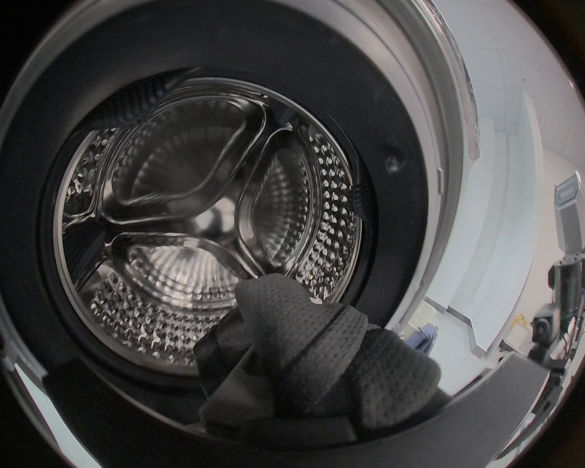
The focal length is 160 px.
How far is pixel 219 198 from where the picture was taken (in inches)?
11.12

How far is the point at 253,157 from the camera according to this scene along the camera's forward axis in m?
0.289

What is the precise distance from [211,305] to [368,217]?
0.355m

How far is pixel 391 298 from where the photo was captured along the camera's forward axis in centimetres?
13.8

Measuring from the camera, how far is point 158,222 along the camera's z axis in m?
0.253

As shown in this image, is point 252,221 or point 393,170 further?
point 252,221

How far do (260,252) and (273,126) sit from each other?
281mm

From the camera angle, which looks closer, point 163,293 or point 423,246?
point 423,246

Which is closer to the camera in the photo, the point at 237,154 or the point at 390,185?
the point at 390,185

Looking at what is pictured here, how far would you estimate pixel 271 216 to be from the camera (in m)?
0.356

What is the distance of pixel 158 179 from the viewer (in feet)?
0.752

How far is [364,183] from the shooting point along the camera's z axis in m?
0.123

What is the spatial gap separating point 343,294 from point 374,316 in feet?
0.167

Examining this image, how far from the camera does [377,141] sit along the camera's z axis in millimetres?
77

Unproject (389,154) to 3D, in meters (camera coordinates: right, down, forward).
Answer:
(0.058, -0.047, 0.079)

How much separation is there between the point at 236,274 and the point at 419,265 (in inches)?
14.25

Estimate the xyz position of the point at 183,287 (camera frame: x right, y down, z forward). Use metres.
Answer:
(-0.250, 0.123, 0.311)

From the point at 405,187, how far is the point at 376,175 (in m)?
0.022

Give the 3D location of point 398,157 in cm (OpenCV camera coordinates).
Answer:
(6.2, -4.5, 7.6)

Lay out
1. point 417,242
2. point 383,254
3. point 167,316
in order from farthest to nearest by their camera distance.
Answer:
point 167,316, point 383,254, point 417,242

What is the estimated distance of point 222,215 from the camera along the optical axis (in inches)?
11.74

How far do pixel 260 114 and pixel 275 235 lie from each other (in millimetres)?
269

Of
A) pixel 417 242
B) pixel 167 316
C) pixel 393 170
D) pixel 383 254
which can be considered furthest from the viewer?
pixel 167 316
